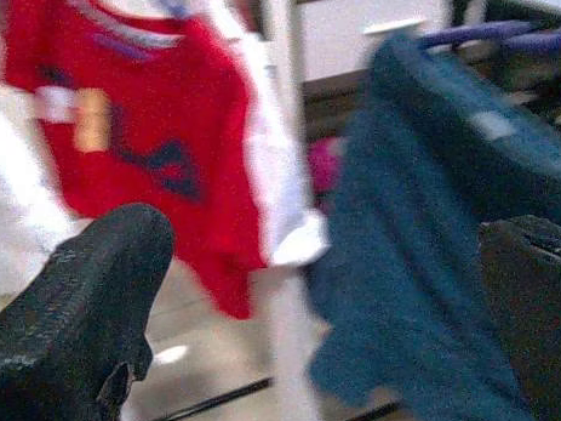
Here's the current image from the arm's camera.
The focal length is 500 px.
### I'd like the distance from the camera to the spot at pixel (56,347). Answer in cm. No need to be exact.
6 cm.

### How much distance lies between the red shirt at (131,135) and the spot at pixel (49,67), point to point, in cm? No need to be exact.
11 cm.

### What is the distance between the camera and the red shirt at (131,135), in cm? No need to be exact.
53 cm.

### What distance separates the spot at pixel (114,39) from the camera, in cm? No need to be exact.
46 cm.

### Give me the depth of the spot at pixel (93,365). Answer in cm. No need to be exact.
7 cm.

